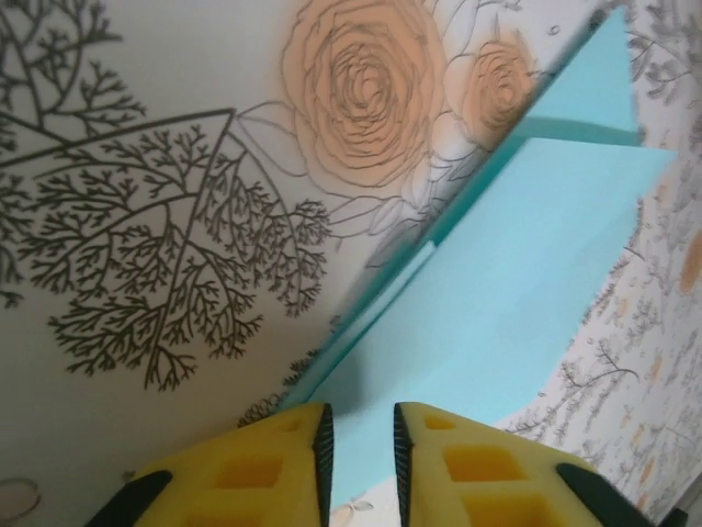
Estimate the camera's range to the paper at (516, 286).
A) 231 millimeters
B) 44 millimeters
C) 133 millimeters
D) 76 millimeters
C)
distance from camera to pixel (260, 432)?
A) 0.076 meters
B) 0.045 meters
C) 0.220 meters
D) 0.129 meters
A)
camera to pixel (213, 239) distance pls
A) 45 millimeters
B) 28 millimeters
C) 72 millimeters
C)
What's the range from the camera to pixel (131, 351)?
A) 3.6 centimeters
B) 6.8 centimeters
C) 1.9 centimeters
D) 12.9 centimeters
B)
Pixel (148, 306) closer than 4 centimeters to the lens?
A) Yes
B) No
B)
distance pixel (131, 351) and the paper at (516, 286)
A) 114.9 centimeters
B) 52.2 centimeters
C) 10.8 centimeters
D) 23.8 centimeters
C)
